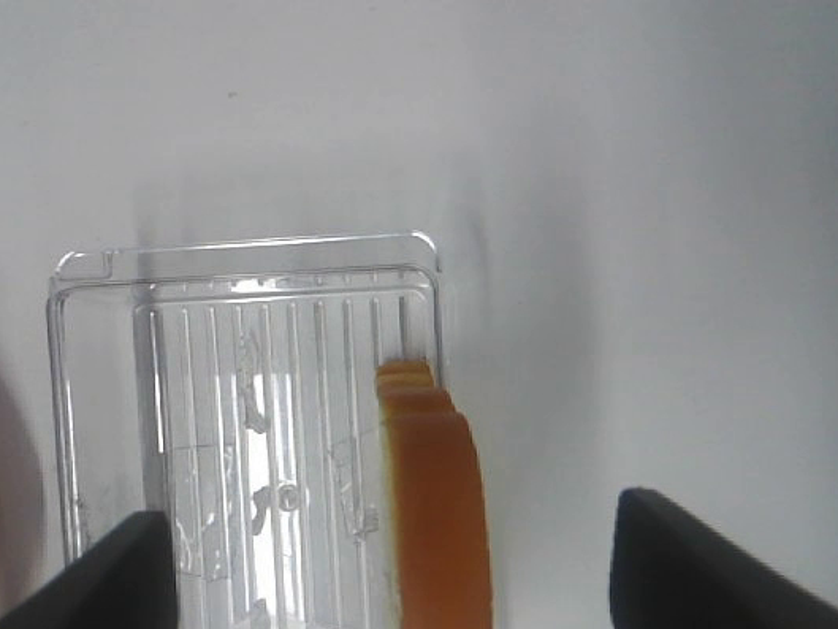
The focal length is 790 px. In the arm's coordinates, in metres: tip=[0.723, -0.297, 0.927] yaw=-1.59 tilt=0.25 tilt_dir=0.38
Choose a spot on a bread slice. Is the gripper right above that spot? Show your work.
Bread slice: at (439, 534)
Spot straight below the gripper: (398, 456)
Gap right in the image ~ 0.009 m
Gap up in the image ~ -0.015 m
Image right, in the arm's axes = (cos(yaw), sin(yaw)) = (cos(-1.59), sin(-1.59)) = (-0.019, -1.000)
Image up, in the arm's axes = (-sin(yaw), cos(yaw)) = (1.000, -0.019)
Move = gap right * image right + gap up * image up = 0.009 * (-0.019, -1.000) + (-0.015) * (1.000, -0.019) = (-0.015, -0.009) m
Target = tip + move = (0.723, -0.297) + (-0.015, -0.009) = (0.708, -0.306) m
Distance to move = sqrt((-0.015)**2 + (-0.009)**2) = 0.017 m
Lined up (within 0.02 m)? 0.017 < 0.02, so yes
